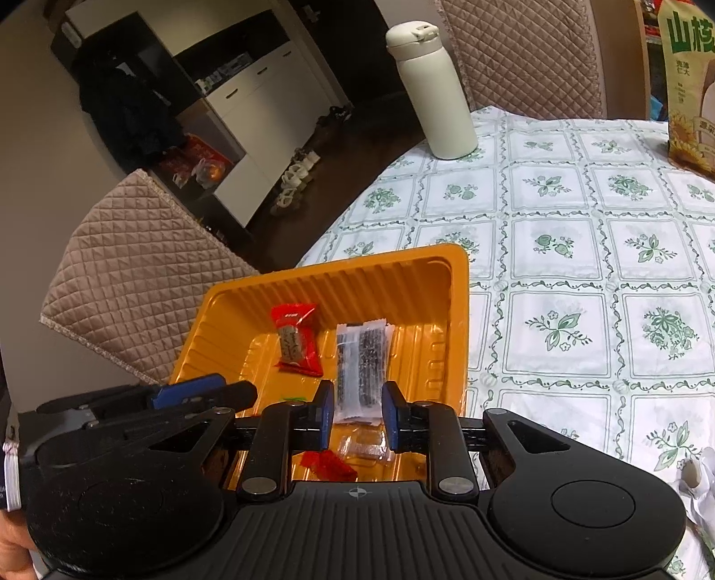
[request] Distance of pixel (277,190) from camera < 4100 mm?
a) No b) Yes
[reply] b
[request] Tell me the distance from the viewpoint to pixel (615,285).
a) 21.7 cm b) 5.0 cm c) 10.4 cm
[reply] a
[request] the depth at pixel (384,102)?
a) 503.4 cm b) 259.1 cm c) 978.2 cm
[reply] b
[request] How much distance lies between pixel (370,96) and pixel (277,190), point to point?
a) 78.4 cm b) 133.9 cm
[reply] b
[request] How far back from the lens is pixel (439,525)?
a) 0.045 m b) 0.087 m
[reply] a
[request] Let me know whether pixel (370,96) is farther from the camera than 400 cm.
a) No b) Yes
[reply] a
